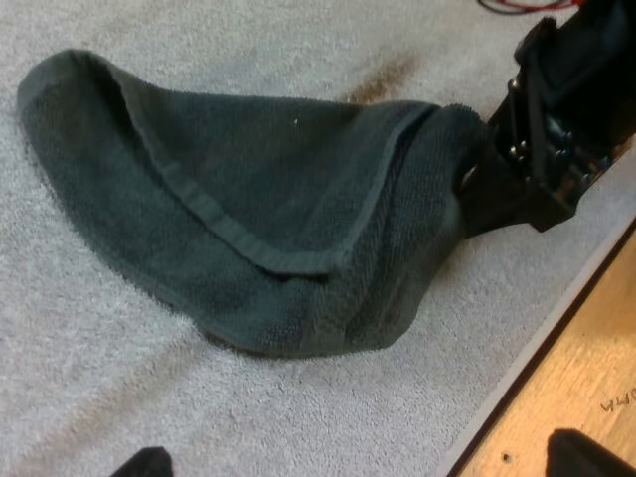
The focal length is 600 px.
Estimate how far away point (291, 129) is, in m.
0.358
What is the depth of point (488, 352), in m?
0.357
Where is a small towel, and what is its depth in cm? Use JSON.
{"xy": [294, 223], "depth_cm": 33.4}
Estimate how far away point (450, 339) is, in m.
0.352
